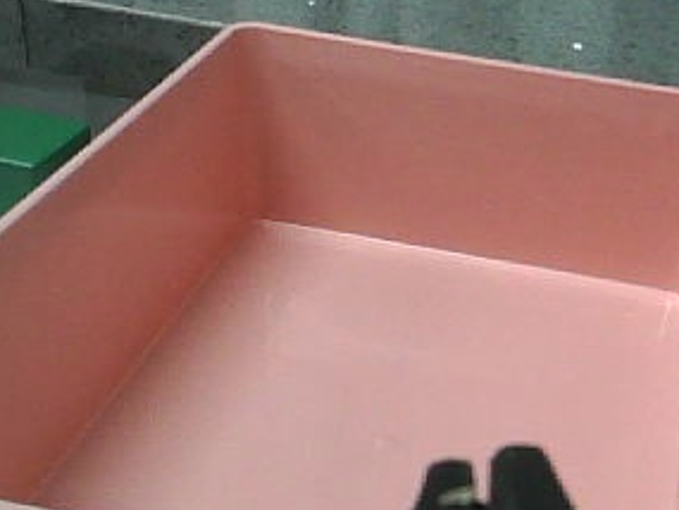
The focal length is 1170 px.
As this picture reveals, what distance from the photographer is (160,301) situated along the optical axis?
49.5cm

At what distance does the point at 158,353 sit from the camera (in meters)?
0.486

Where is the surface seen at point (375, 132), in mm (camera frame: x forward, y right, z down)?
(545, 17, -57)

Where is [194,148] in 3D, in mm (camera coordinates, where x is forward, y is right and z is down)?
(506, -61, -45)

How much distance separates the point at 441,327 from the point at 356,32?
157 mm

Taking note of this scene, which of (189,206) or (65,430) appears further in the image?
(189,206)

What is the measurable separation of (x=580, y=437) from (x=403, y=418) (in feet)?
0.228

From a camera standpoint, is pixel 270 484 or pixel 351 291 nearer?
pixel 270 484

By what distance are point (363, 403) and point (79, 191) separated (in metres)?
0.135

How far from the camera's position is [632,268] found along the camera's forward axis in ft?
1.790

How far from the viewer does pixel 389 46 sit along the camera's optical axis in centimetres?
52.3

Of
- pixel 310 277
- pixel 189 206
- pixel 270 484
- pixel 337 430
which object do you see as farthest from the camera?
pixel 310 277

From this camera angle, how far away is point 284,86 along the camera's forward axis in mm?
547

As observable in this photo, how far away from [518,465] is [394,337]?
39.6 centimetres

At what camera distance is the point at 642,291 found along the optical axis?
1.790 ft

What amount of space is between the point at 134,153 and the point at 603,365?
0.212m

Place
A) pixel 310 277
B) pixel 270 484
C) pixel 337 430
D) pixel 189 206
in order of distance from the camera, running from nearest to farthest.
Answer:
pixel 270 484 → pixel 337 430 → pixel 189 206 → pixel 310 277

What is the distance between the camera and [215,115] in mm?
524

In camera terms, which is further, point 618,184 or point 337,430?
point 618,184

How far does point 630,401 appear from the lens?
47.4cm

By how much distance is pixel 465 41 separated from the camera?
57.5cm

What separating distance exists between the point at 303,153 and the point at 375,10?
3.73 inches

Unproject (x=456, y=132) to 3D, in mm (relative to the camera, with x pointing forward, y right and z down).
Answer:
(534, 53, -56)
